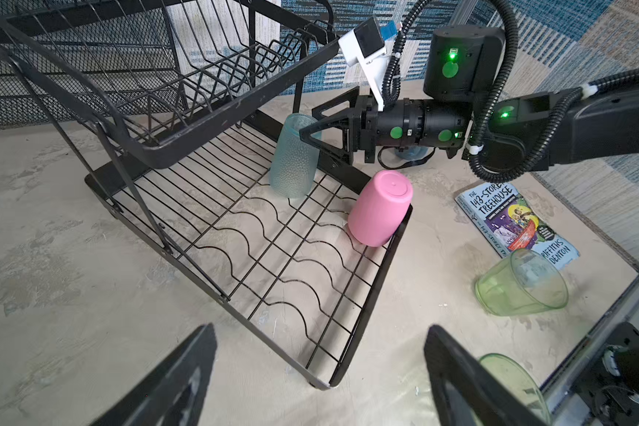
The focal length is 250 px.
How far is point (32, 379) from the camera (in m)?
0.263
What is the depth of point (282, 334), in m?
0.326
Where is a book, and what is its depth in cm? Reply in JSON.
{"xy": [493, 204], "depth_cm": 51.4}
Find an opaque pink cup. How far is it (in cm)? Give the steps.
Pixel: (378, 213)
Edges: (362, 242), (399, 173)
Span in pixels = √((399 − 362)² + (242 − 173)²) = 78 px
Actual span ≈ 11.7 cm
Depth = focal length × actual span / span in pixels = 250 × 11.7 / 78 = 37.5 cm
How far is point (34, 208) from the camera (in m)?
0.361
